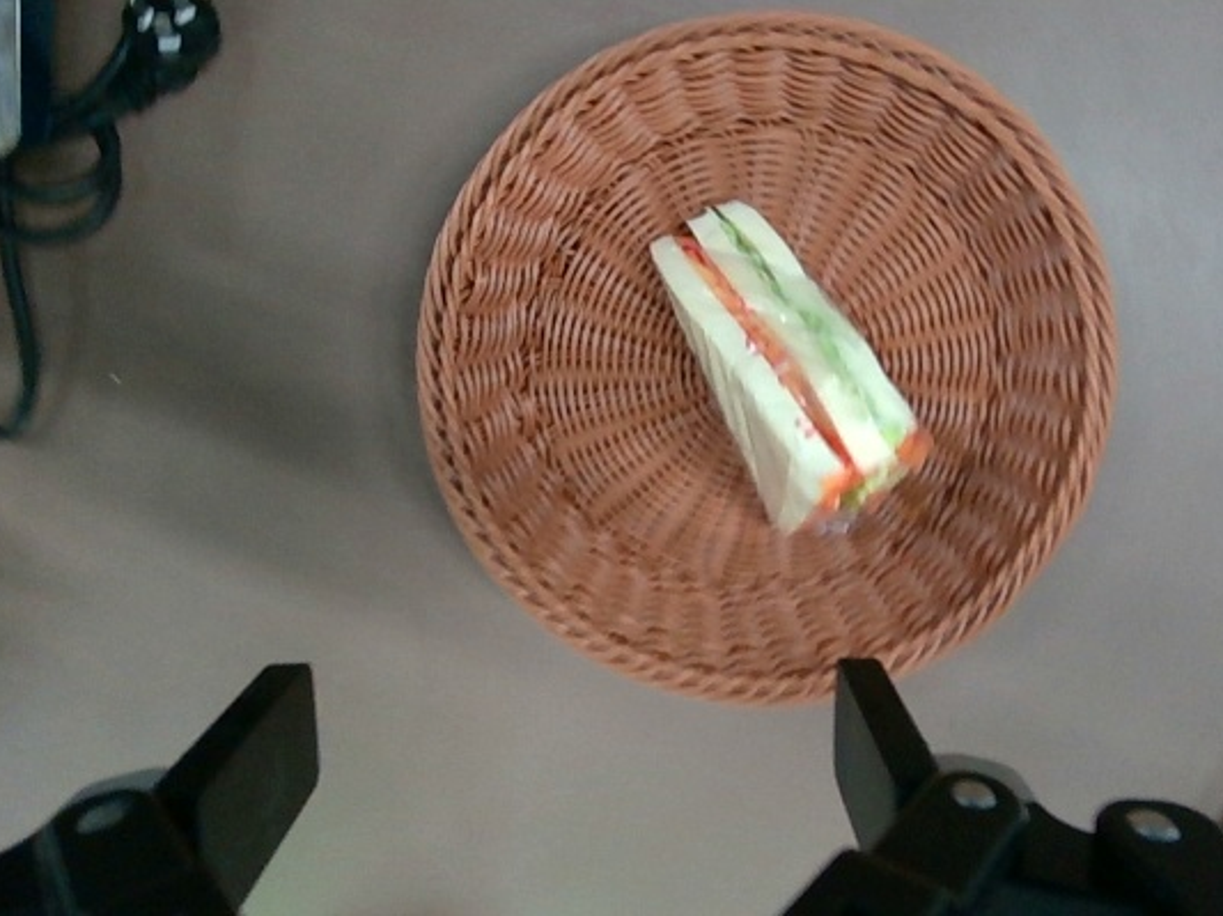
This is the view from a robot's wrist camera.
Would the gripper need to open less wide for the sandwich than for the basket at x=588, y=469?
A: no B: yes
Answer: B
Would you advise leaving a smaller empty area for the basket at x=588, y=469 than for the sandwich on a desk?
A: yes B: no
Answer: B
